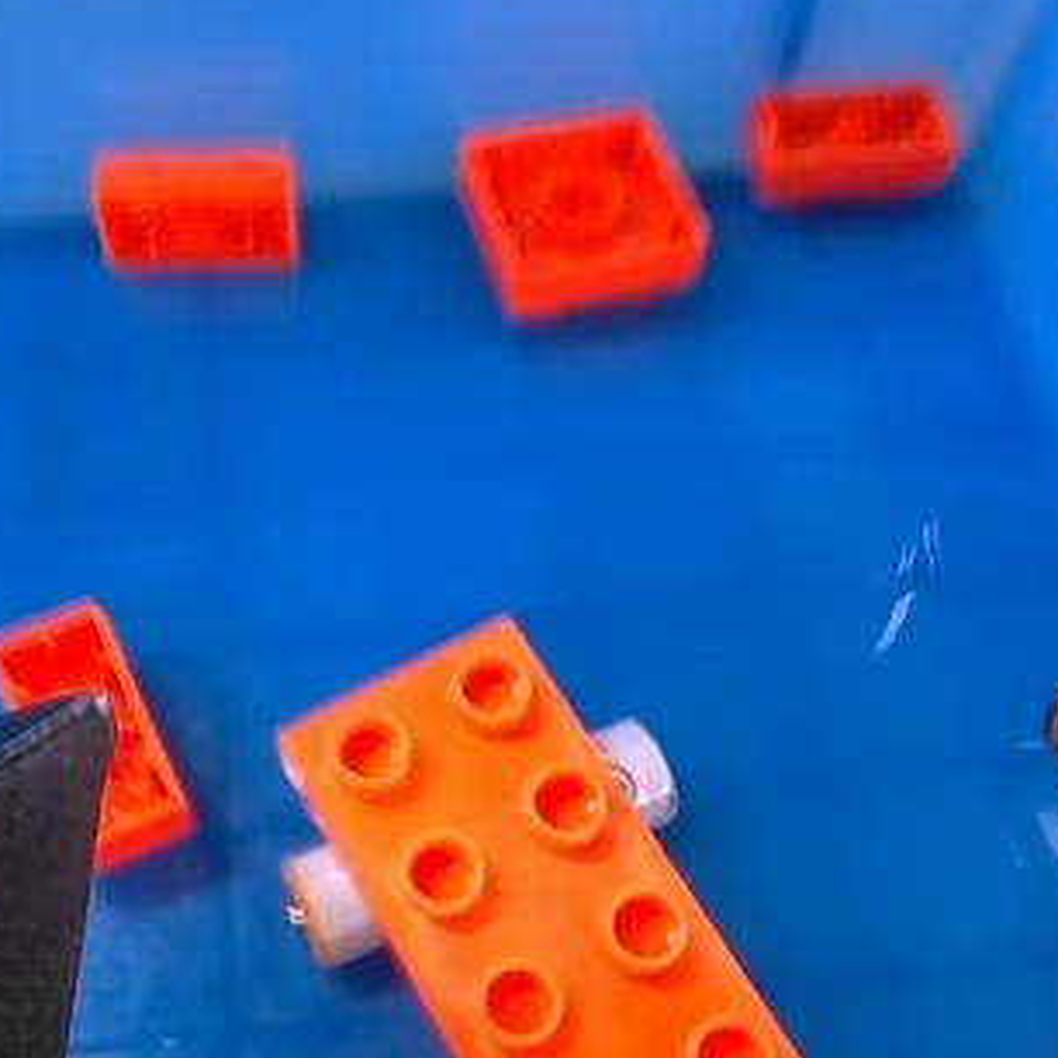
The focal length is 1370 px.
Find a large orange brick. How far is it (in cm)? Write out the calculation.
Position in the image: (551, 924)
Endpoints: (422, 998), (658, 847)
Apparent size = √((658 − 422)² + (998 − 847)²) = 280 px
True size ≈ 3.2 cm
Distance from the camera = focal length × true size ÷ apparent size = 1370 × 3.2 ÷ 280 = 15.7 cm
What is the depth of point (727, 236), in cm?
22.9
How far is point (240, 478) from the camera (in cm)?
20.3
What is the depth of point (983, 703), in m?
0.188
